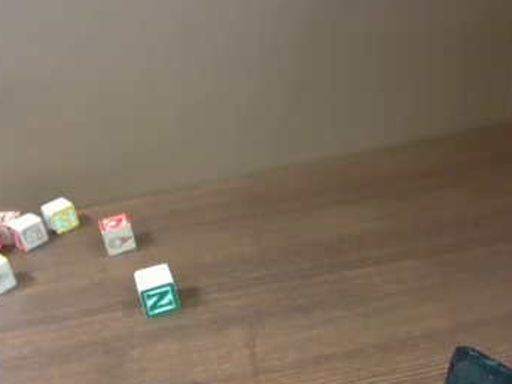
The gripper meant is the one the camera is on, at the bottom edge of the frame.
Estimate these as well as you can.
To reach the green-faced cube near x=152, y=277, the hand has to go left.
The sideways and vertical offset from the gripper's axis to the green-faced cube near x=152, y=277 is 0.052 m to the left and 0.164 m down.
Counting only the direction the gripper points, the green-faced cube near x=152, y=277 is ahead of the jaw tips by 0.270 m.
